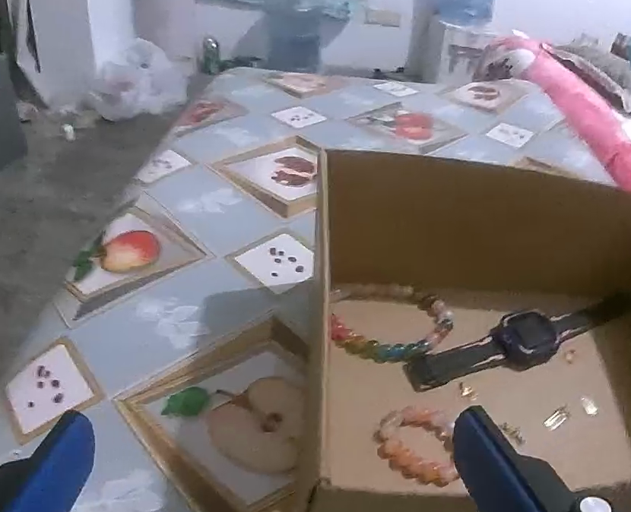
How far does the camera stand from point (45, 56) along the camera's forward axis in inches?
62.81

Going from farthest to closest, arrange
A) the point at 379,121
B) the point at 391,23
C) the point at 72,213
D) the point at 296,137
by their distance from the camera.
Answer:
the point at 391,23 > the point at 72,213 > the point at 379,121 > the point at 296,137

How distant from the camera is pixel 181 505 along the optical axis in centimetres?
22.2

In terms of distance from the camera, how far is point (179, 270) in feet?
1.195

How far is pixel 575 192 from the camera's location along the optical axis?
0.998 feet

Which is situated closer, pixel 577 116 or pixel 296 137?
pixel 296 137

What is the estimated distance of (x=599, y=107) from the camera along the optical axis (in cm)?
68.1

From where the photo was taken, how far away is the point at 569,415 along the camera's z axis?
27.9 cm

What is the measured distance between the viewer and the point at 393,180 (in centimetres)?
30.7

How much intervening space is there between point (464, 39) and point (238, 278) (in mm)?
1984

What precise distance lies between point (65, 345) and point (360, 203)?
232 millimetres

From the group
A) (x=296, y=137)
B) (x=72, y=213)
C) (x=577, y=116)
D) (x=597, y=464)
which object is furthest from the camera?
(x=72, y=213)

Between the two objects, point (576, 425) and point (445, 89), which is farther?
point (445, 89)

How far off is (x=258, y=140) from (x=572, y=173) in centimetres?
39.3

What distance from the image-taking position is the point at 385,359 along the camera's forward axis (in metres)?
0.307

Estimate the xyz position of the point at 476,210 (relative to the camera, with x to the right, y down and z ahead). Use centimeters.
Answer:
(11.5, -3.3, 31.8)

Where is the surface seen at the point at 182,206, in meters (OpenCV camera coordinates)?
(-0.125, -0.048, 0.430)

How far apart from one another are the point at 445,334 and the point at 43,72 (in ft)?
6.548

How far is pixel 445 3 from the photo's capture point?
189.6 cm

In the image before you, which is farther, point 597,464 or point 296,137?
point 296,137

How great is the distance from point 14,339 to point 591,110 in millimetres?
1219

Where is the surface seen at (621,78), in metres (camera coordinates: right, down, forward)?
(0.615, -0.361, 0.736)

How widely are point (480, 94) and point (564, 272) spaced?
0.463 m
